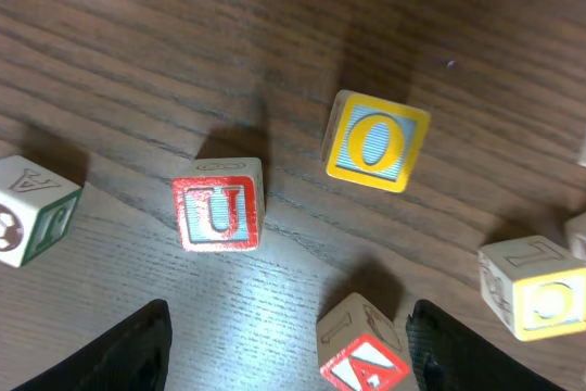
- From the camera's viewpoint, would 'go left of the red-lettered cube at (217,190)' be a good hint for finding the yellow cube at (377,126)?
- no
- If the yellow cube at (377,126) tows the red-lettered cube at (217,190) behind it, which way is the pair heading in the image, left or right?
- right
